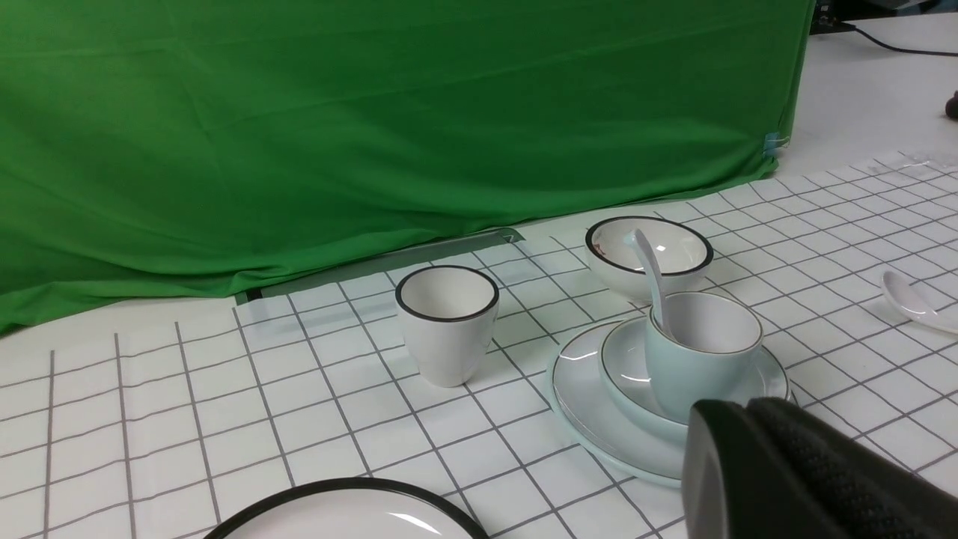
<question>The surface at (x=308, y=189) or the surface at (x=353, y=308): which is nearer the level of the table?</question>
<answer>surface at (x=353, y=308)</answer>
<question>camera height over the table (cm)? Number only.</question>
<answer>35.1</answer>
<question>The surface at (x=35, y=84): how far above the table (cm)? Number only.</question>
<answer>18.8</answer>
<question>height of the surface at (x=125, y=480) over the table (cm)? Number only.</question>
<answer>0.0</answer>
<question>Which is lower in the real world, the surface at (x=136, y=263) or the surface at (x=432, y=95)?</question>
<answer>surface at (x=136, y=263)</answer>
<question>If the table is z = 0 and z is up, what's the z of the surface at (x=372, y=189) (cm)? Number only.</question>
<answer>6.7</answer>
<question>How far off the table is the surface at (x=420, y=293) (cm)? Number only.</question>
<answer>6.5</answer>
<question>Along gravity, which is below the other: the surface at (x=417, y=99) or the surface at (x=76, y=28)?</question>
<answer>surface at (x=417, y=99)</answer>
